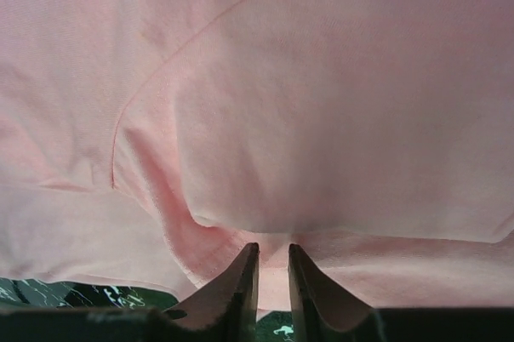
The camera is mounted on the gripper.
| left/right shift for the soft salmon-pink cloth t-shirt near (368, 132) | 3.0cm right |
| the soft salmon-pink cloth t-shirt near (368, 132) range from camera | 10.1cm |
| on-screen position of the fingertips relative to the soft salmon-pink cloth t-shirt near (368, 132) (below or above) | below |
